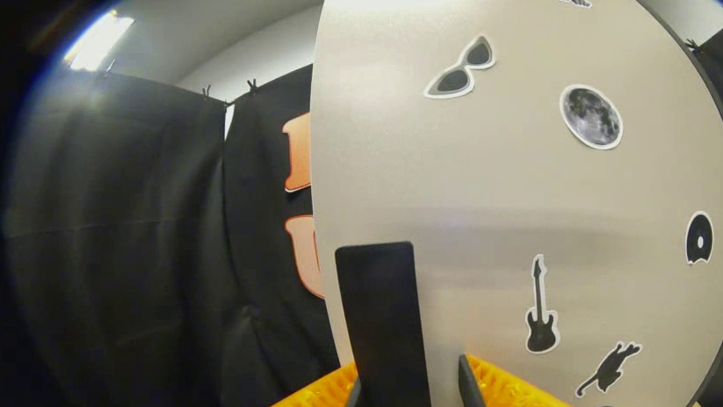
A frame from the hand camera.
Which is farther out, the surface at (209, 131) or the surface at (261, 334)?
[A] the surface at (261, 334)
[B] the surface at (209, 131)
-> [B]
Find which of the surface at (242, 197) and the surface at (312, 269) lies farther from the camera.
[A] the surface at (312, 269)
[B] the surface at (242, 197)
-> [B]
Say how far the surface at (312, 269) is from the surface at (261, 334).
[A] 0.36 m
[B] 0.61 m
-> [A]
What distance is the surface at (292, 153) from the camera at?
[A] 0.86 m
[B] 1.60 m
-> [A]
